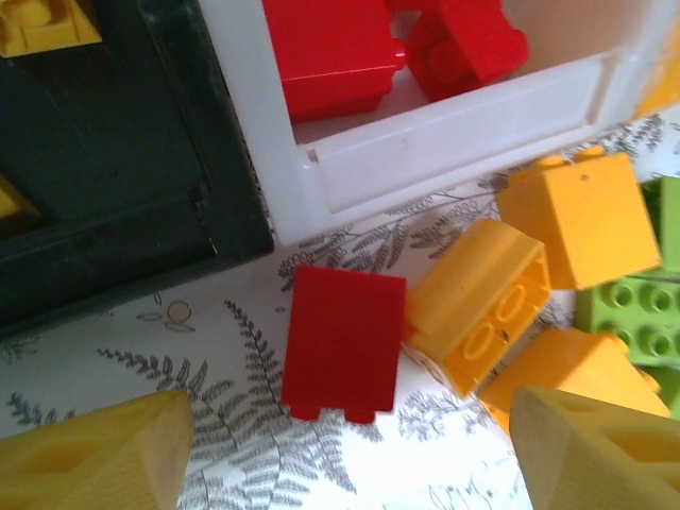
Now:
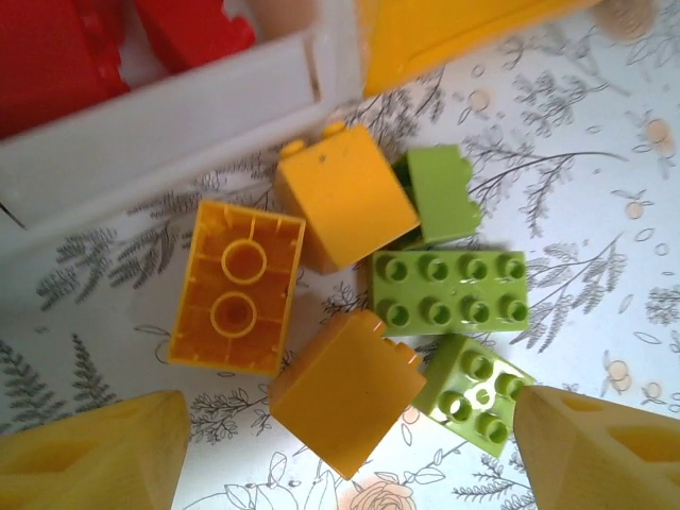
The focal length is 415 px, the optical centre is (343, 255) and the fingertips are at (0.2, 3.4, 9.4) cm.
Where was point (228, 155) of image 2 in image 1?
[500, 165]
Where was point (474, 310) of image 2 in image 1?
out of view
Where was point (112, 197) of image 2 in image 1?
[399, 193]
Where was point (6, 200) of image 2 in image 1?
[330, 184]
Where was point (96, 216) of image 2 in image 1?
[376, 211]
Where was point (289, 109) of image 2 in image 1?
[563, 128]
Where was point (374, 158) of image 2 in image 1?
[632, 185]
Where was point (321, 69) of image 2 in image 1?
[611, 90]
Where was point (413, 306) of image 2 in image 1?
[632, 332]
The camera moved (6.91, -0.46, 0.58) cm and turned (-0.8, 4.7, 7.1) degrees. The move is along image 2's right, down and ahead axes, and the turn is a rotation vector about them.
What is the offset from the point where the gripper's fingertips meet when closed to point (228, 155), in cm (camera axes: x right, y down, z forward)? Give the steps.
Same point in image 1: (500, 165)
Lens distortion: small
With the camera's turn undone = (500, 165) rotated by (0.8, -4.7, -7.1) degrees = (450, 145)
Parallax in x = 450 - 228 = 222 px
Pixels from centre = 450 - 343 = 107 px
Depth = (focal length * move right - pixels from centre * move ahead) / parallax = (415 * 6.91 - 107 * 0.58) / 222 = (2867.65 - 62.06) / 222 = 2805.59 / 222 = 12.6 cm
Right of the camera = (x - centre x) * depth / focal length = (228 - 343) * 12.6 / 415 = -3.5 cm
Down from the camera = (y - centre y) * depth / focal length = (155 - 255) * 12.6 / 415 = -3.0 cm
Offset = (right, down, depth) - fingertips = (-3.5, -3.0, 12.6) - (0.2, 3.4, 9.4) = (-3.7, -6.4, 3.2) cm
Between the fingers? no
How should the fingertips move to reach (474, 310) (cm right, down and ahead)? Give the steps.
Same point in image 1: out of view, so can't triangulate
Depth ≈ 15.6 cm
Right of the camera = (x - centre x) * depth / focal length = (474 - 343) * 15.6 / 415 = 4.9 cm
Down from the camera = (y - centre y) * depth / focal length = (310 - 255) * 15.6 / 415 = 2.1 cm
Offset = (right, down, depth) - fingertips = (4.9, 2.1, 15.6) - (0.2, 3.4, 9.4) = (4.7, -1.3, 6.2) cm
Between the fingers? no
